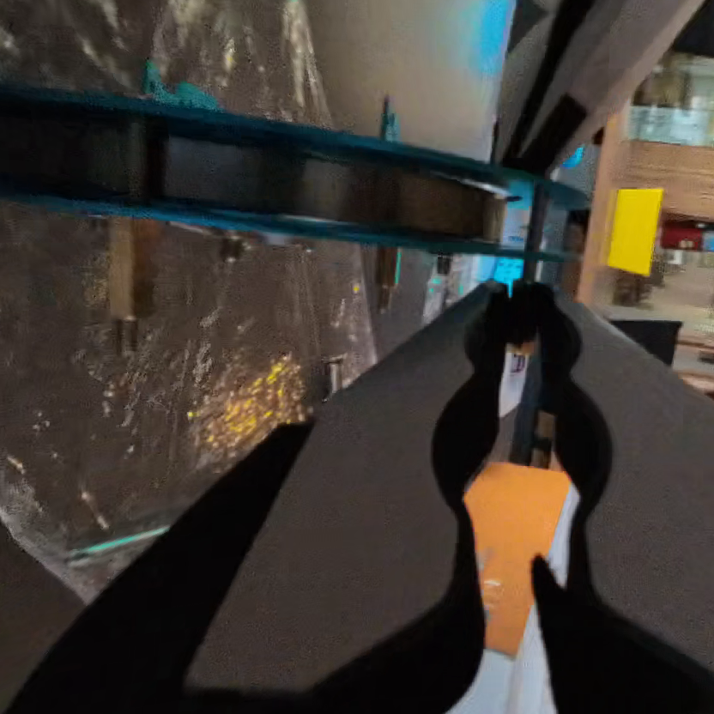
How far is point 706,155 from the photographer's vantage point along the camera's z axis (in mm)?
2480

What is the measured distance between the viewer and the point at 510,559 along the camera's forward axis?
48.4 centimetres

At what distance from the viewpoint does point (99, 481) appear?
0.21m

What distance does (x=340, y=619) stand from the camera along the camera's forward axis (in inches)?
2.82

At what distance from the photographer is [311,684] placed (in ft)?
0.22

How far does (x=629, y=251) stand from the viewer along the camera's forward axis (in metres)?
1.56

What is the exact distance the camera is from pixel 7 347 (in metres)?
0.18

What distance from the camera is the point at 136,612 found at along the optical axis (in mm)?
78
